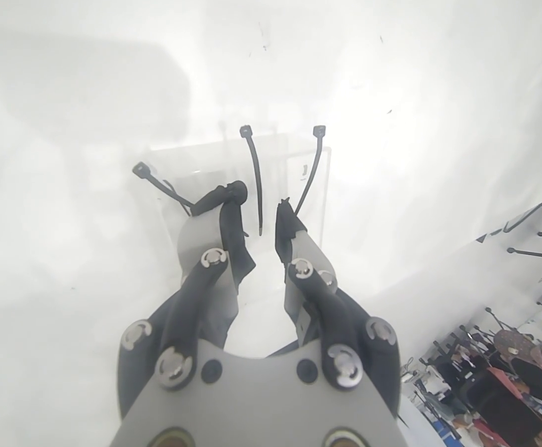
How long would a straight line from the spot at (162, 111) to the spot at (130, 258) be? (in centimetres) Between the spot at (162, 111) and the spot at (130, 258), the distance is 9.2 centimetres.
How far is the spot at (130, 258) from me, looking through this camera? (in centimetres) The camera is separated from the spot at (130, 258) by 14.0 centimetres.
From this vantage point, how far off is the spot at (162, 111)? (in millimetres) From where the picture was taken, the spot at (162, 111) is about 109 millimetres away.
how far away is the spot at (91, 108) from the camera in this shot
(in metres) The spot at (91, 108) is at a depth of 0.098 metres.
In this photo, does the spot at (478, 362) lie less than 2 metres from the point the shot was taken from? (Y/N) N
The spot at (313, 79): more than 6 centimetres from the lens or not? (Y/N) Y
